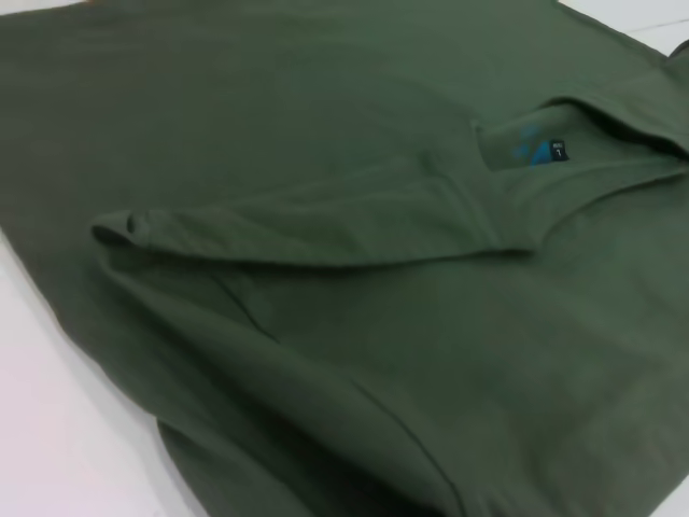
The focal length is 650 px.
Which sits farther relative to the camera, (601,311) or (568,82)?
(568,82)

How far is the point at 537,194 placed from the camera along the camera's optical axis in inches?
14.39

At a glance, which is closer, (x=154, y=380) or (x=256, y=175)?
(x=154, y=380)

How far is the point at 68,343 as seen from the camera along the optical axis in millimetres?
241

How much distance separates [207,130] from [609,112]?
0.263m

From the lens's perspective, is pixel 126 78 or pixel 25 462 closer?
pixel 25 462

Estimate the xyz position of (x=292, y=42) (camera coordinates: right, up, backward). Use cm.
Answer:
(-3.0, 14.6, -43.8)

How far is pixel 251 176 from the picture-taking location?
32.9 cm

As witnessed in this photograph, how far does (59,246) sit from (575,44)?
43.3 cm

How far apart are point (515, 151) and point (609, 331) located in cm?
13.7

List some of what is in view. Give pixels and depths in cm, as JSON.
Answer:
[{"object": "small inner label", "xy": [556, 152], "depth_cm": 40.1}]

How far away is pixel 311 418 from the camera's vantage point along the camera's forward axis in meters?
0.231

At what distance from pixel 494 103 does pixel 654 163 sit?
0.106 metres

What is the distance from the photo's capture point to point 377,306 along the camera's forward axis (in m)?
0.281

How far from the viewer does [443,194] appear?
34.8cm

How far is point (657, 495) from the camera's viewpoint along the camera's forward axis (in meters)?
0.243

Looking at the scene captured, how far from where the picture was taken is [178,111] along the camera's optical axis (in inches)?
14.03

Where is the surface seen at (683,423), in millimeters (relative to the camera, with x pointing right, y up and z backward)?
(141, -66, -270)
